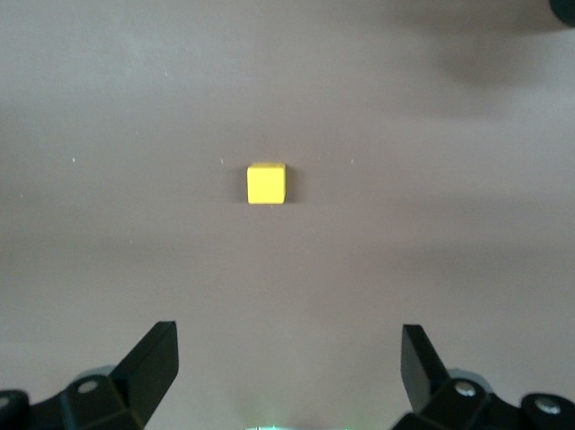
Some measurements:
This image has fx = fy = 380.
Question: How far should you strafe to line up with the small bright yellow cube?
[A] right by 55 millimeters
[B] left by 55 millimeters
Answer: B

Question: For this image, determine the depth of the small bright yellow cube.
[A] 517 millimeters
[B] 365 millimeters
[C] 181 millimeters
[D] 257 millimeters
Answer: A

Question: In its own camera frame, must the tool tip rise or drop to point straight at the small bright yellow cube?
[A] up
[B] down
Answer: A

